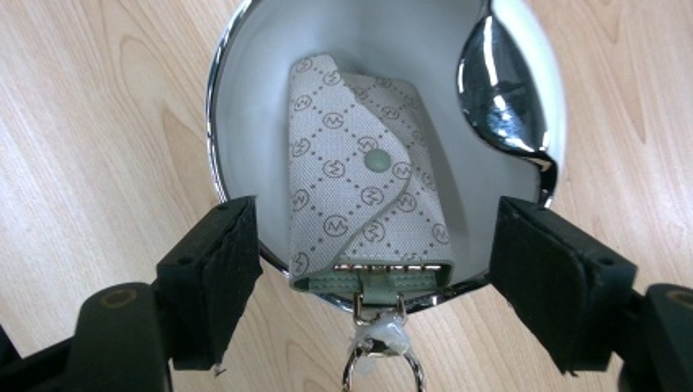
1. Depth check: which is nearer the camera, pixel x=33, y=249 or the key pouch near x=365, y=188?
the key pouch near x=365, y=188
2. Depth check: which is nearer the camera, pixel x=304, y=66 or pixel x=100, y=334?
pixel x=100, y=334
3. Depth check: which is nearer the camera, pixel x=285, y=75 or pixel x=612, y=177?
pixel x=285, y=75
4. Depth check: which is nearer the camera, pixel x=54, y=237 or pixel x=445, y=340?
pixel x=54, y=237
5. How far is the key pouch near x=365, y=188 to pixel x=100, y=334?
0.093 m
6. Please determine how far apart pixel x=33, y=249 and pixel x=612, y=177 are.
0.364 m
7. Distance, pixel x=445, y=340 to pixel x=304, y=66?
0.194 m
